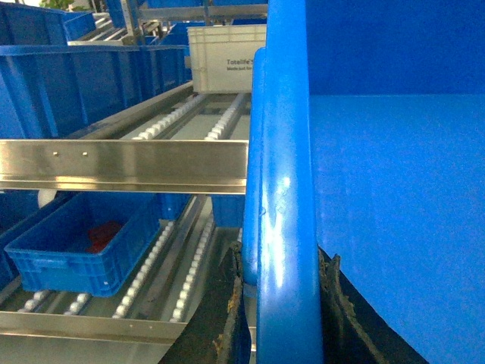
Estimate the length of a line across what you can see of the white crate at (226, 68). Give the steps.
Physical size ≈ 24.0 cm
Endpoints: (226, 26), (226, 93)
Size in pixels = 93 - 26 = 67 px
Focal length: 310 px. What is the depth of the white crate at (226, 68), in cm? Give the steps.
Distance = focal length · physical size / size in pixels = 310 · 24.0 / 67 = 111.0 cm
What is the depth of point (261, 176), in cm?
8.8
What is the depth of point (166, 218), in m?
1.203
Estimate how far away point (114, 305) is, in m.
0.893
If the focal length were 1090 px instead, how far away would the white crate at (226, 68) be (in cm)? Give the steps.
Distance = focal length · physical size / size in pixels = 1090 · 24.0 / 67 = 390.4 cm
